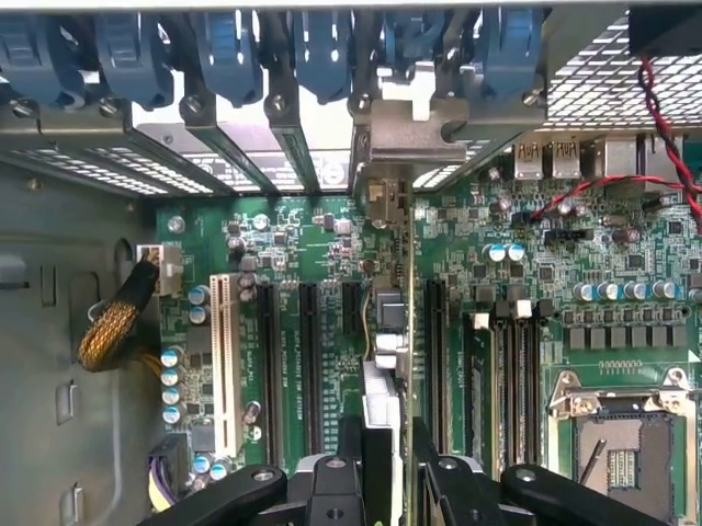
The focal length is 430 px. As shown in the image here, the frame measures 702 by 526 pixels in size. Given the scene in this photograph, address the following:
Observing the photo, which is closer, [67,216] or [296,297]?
[67,216]

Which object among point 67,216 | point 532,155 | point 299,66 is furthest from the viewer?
point 532,155

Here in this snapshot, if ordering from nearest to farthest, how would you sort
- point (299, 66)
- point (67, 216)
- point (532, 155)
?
point (299, 66)
point (67, 216)
point (532, 155)

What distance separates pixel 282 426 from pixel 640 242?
0.202 metres

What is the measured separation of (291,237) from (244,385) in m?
0.077

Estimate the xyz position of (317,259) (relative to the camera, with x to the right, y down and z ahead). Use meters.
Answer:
(-0.016, -0.004, 0.213)

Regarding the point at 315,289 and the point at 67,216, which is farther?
the point at 315,289

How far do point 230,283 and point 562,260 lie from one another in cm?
16.3

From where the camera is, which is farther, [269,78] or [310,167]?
[310,167]

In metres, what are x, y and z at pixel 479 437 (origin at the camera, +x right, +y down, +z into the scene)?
(0.064, 0.084, 0.212)

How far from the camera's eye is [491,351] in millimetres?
182

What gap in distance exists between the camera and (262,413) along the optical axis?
0.700ft

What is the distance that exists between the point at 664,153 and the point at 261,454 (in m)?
0.232

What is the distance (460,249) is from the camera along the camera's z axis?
0.214m

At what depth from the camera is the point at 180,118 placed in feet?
0.352

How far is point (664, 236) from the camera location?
0.216 meters

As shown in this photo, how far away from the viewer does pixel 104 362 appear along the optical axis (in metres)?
0.149

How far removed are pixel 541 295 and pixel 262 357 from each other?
0.142 meters

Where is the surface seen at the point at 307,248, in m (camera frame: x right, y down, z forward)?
(-0.021, -0.010, 0.213)

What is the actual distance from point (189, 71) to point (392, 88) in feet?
0.158

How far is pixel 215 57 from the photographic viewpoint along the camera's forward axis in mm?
90

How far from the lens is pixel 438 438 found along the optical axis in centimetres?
21.0

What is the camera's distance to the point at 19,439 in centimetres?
13.2
